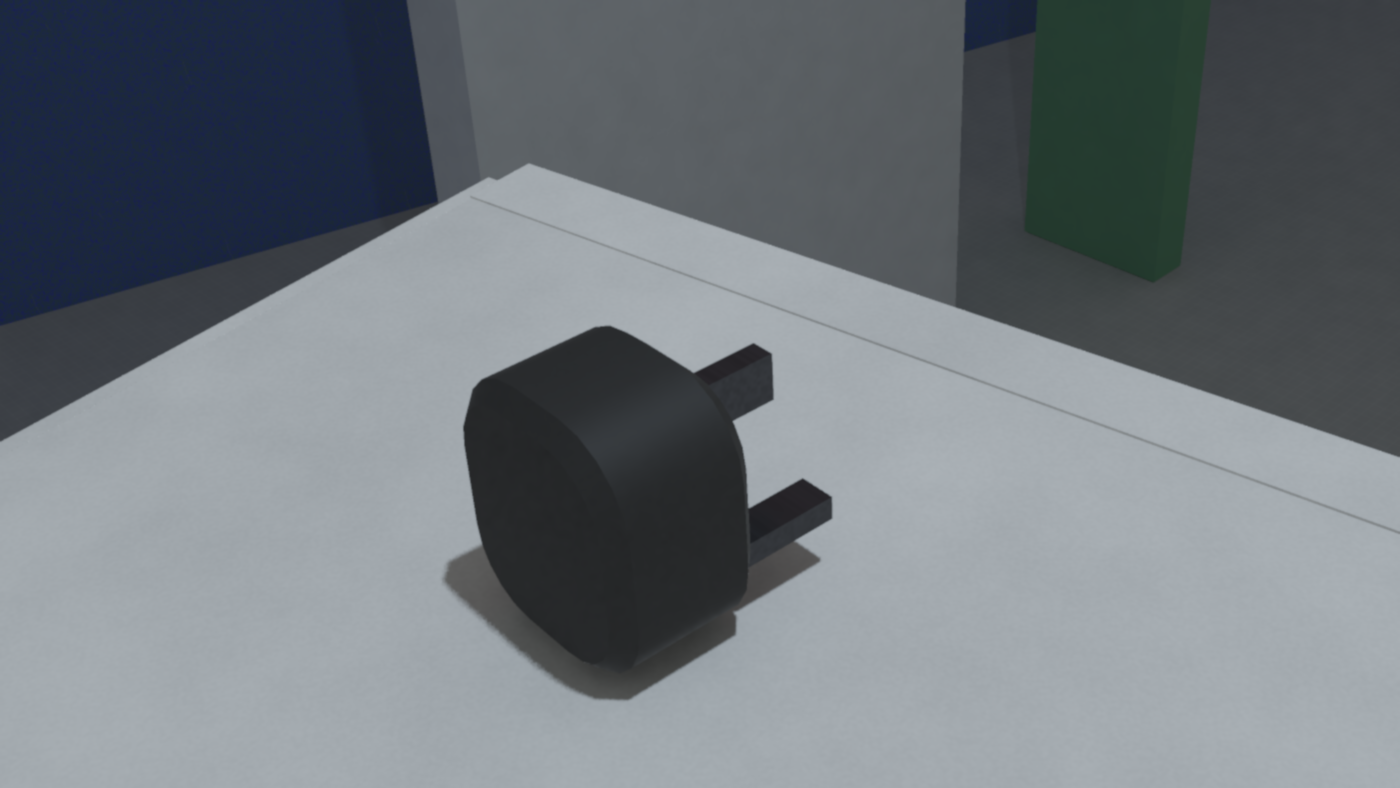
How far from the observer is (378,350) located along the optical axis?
0.31m

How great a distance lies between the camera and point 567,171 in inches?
81.63

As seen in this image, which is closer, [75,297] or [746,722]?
[746,722]

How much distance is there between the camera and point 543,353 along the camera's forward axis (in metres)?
0.23

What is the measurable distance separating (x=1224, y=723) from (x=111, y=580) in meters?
0.16

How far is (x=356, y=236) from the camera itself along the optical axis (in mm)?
3188

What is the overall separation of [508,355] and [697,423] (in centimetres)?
9.4

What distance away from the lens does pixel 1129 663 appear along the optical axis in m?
0.23

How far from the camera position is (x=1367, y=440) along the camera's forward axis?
249.4cm

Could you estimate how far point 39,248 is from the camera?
9.695 ft

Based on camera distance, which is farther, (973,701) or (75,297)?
(75,297)

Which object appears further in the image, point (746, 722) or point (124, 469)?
point (124, 469)

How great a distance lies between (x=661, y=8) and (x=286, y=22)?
1.13m

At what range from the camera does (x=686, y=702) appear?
233mm

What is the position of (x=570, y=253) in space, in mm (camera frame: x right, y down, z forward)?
(-26, -28, 339)

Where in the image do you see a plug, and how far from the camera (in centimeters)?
(624, 491), 21.5 centimeters

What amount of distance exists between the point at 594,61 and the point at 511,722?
73.19 inches

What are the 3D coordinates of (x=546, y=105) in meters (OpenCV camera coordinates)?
(-0.179, -0.337, 2.011)
